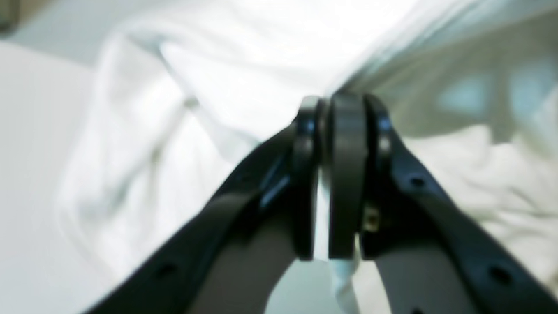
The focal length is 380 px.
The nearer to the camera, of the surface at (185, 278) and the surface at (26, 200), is the surface at (185, 278).
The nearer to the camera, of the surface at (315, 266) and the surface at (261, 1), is the surface at (315, 266).
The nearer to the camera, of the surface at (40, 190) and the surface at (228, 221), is the surface at (228, 221).
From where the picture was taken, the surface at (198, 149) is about 10.3 inches away.
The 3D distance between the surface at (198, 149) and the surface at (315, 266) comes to 4.2 inches.
